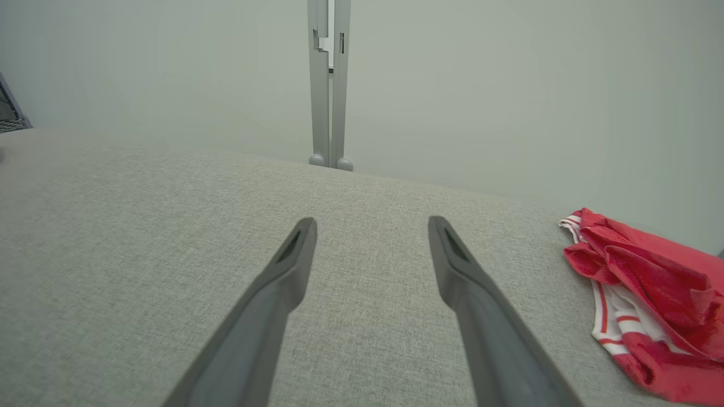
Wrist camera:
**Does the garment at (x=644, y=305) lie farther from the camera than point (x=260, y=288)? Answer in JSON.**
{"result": true}

